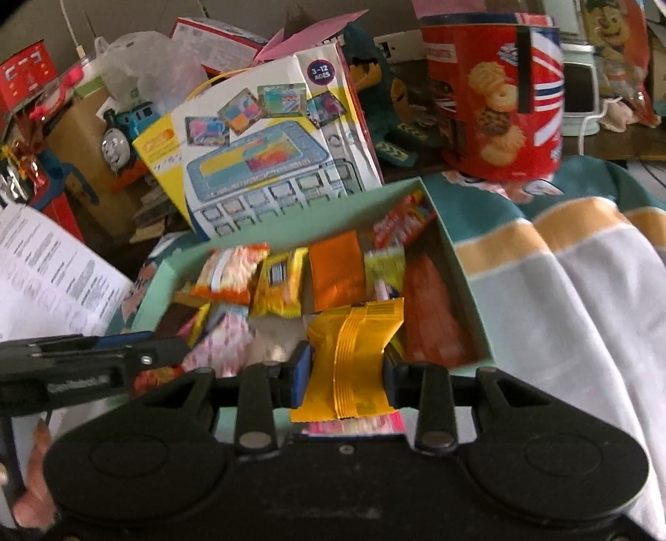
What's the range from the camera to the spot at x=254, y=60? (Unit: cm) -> 53.2 cm
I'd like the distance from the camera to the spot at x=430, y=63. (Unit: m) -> 0.319 m
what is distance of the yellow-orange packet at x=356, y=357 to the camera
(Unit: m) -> 0.129 m
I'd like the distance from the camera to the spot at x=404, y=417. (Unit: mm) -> 205 mm
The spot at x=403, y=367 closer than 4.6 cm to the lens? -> Nope
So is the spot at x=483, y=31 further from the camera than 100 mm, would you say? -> Yep
